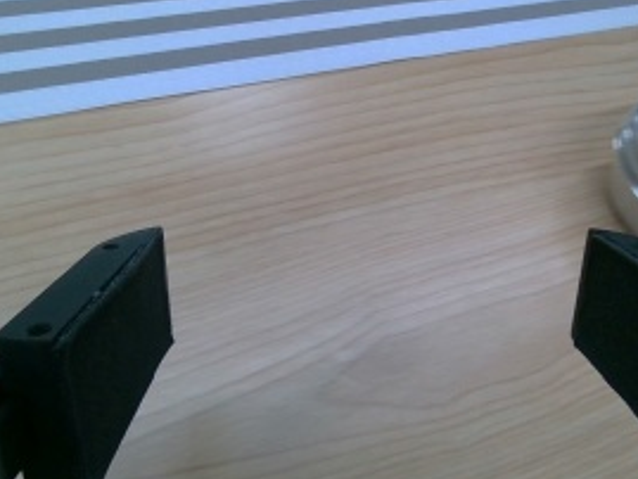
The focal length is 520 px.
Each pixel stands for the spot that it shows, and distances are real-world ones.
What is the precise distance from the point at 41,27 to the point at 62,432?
0.191 metres

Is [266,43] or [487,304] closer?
[487,304]

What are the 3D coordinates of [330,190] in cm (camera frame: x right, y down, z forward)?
(0.4, -1.6, 17.3)

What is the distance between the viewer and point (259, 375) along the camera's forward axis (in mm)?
138

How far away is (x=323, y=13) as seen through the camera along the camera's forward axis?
225mm

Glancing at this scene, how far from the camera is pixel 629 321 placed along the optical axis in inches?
3.13

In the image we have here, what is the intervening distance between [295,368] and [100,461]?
7.3cm

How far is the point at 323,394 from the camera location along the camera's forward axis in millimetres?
137

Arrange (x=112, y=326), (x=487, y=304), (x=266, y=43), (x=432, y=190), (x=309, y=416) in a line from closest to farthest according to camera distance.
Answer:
(x=112, y=326) → (x=309, y=416) → (x=487, y=304) → (x=432, y=190) → (x=266, y=43)

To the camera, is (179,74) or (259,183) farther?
(179,74)

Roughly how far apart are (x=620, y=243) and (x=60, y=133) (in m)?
0.169

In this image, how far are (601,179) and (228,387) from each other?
152 millimetres

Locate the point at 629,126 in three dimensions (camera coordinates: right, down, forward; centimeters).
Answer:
(10.3, -3.7, 16.7)

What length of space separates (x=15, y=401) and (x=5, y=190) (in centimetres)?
12.0

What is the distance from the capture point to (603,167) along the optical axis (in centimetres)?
19.2

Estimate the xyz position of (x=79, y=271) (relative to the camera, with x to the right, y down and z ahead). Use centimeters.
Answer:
(-3.6, 0.5, 7.7)

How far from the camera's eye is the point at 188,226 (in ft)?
0.526

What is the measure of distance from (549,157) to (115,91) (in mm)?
163

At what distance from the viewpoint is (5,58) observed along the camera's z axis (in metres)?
0.191

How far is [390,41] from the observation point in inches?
8.64

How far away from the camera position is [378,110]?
19.7 cm

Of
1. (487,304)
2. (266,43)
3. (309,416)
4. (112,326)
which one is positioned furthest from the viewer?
(266,43)
